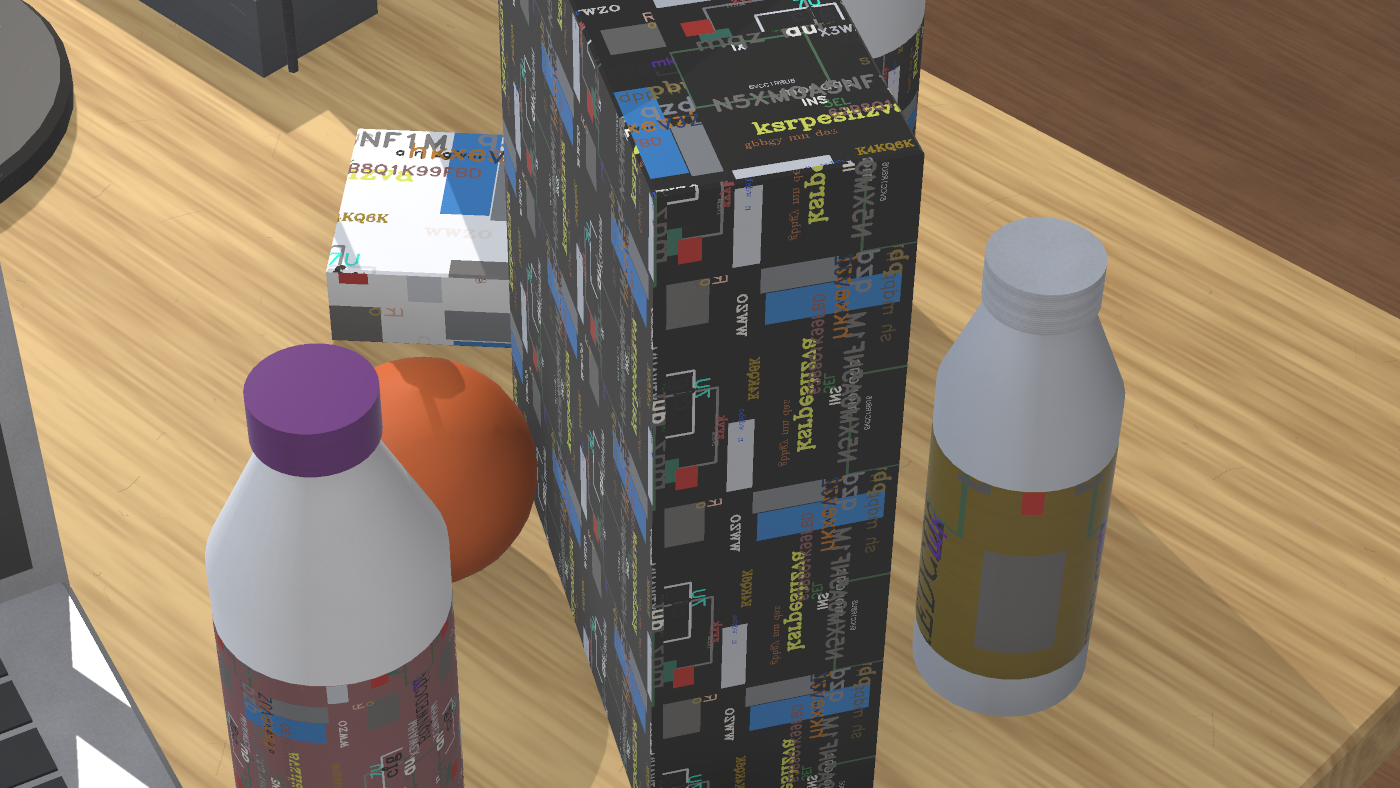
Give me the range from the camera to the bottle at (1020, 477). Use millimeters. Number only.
752

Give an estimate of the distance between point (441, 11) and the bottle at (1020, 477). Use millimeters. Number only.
380

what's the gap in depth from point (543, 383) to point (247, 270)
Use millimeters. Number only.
131

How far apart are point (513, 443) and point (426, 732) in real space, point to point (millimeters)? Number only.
126

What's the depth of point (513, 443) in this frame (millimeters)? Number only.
818

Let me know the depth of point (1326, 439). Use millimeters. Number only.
896

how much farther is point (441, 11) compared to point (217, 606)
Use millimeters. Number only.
365

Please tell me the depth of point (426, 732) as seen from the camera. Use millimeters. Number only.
712

